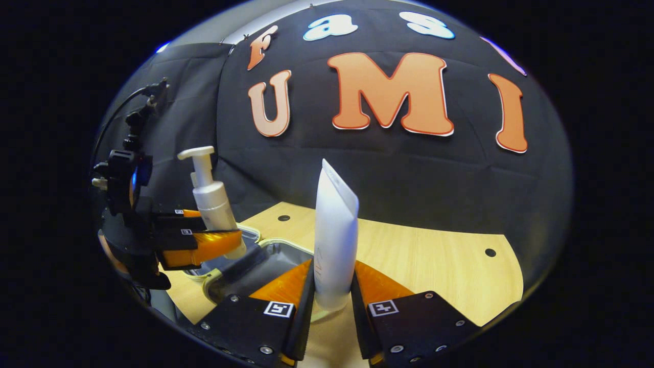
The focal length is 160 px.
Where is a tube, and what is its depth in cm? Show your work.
Position in the image: (337, 201)
Edges: (315, 234), (357, 236)
Size in the image = √((357 − 315)² + (236 − 234)²) = 42 px
Actual size ≈ 2.6 cm
Distance = focal length × actual size ÷ size in the image = 160 × 2.6 ÷ 42 = 9.9 cm
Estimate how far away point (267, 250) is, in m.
0.406
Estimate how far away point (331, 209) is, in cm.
9.1
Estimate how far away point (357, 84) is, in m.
0.393
